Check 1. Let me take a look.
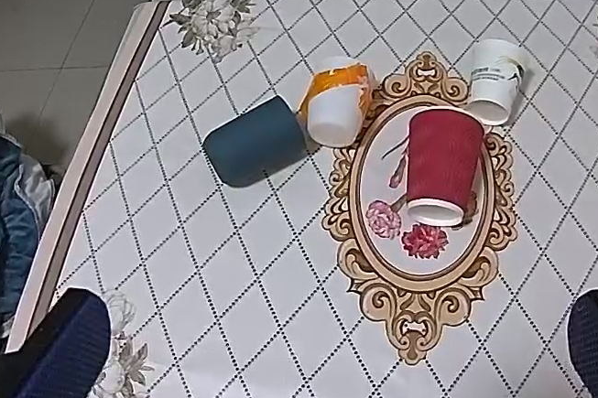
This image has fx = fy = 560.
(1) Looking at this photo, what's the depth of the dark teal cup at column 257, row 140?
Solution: 63.8 cm from the camera.
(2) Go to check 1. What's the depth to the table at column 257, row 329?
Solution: I'd say 56.4 cm.
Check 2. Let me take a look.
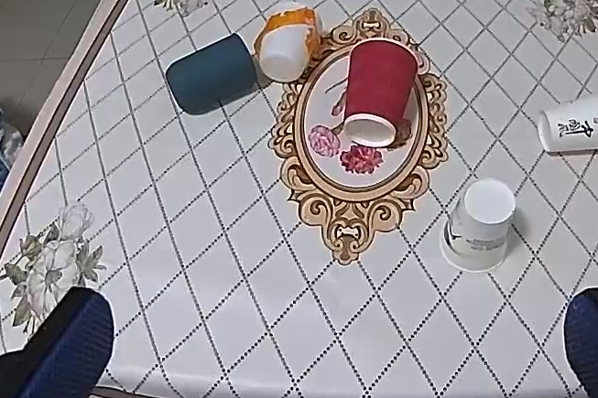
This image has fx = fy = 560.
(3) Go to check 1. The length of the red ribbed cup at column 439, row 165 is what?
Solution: Maybe 13.5 cm.
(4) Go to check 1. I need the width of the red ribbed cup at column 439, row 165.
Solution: It's about 8.5 cm across.
